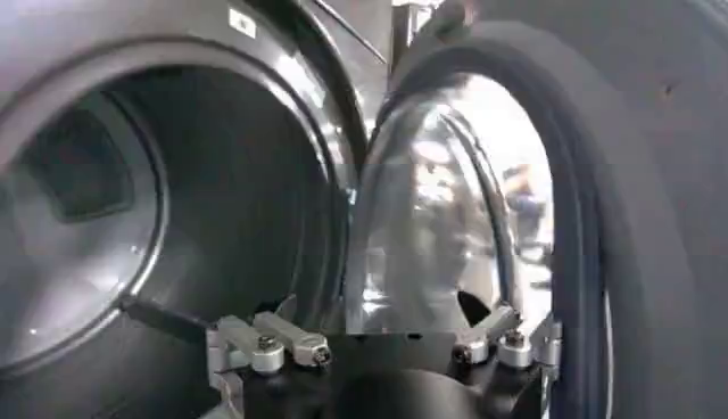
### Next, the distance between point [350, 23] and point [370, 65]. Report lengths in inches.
Straight line: 2.8 inches.

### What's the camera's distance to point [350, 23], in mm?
544 millimeters from the camera.

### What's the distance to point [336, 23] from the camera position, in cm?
50.9 centimeters, roughly.

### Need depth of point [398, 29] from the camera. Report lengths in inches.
Around 29.4 inches.

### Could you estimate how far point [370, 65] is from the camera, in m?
Close to 0.595 meters.

